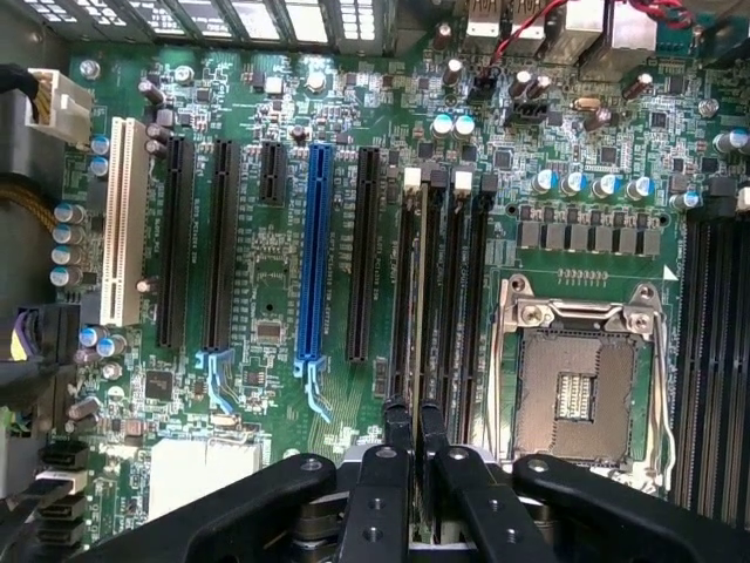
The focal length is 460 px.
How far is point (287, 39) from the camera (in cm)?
19.3
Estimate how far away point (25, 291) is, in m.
0.193
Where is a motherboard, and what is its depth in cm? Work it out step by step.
Pixel: (349, 231)
Edge pixels: (60, 294), (680, 276)
Apparent size = √((680 - 60)² + (294 - 276)²) = 620 px
Actual size ≈ 27.3 cm
Distance = focal length × actual size / apparent size = 460 × 27.3 / 620 = 20.3 cm
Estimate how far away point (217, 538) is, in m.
0.079
